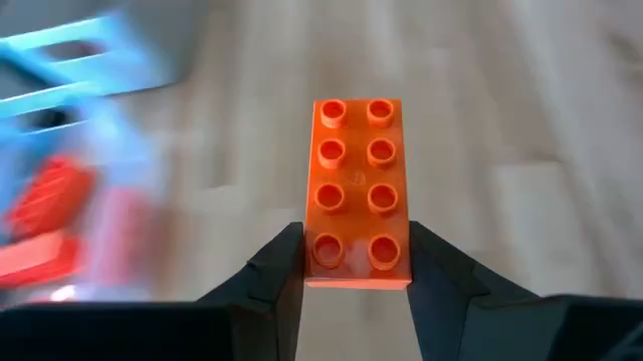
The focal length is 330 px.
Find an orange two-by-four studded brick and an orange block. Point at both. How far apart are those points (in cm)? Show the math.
Orange two-by-four studded brick: pixel (356, 236), depth ≈ 9.5 cm
Orange block: pixel (52, 201), depth ≈ 25.0 cm
Offset in the image plane ≈ 22.0 cm
Depth offset = 25.0 - 9.5 = 15.5 cm
Distance = √(offset in the image plane² + depth offset²) = √(22.0² + 15.5²) = 26.9 cm
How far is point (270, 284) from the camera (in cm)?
6.5
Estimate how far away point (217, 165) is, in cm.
25.4
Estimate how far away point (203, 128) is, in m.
0.272
